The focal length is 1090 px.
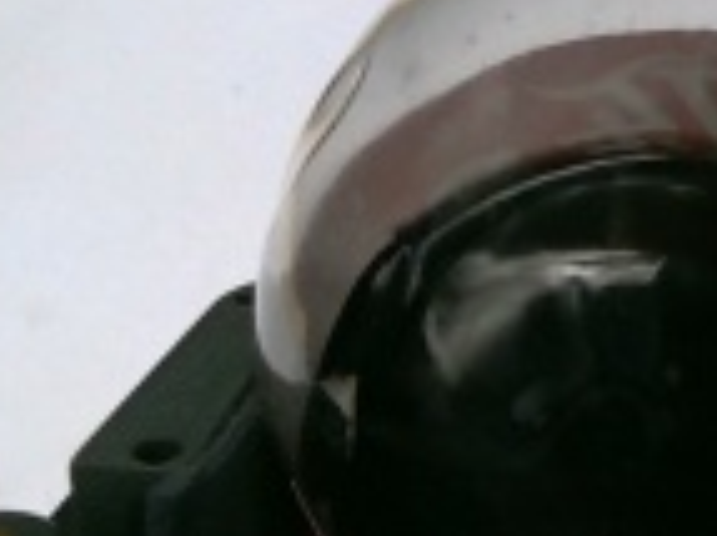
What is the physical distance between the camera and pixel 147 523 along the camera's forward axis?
7.6 centimetres

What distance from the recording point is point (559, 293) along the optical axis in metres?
0.064

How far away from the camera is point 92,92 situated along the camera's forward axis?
0.357 meters

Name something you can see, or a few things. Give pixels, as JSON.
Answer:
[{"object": "small clear cola bottle", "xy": [674, 408]}]

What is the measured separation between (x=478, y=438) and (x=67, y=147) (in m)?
0.293

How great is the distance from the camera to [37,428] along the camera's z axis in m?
0.282

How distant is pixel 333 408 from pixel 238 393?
0.045ft

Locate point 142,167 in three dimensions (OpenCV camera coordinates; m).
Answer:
(-0.059, -0.028, 0.334)

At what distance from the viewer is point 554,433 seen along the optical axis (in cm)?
6.4

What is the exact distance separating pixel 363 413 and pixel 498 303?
13 mm

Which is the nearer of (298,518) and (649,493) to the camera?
(649,493)

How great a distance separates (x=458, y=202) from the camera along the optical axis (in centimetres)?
6.8

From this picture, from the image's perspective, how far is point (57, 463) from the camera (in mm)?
275

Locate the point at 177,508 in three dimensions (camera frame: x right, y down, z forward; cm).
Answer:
(-1.2, 1.6, 7.6)

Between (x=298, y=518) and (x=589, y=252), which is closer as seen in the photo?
(x=589, y=252)

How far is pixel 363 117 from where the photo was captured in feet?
0.244

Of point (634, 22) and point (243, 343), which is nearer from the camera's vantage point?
point (634, 22)
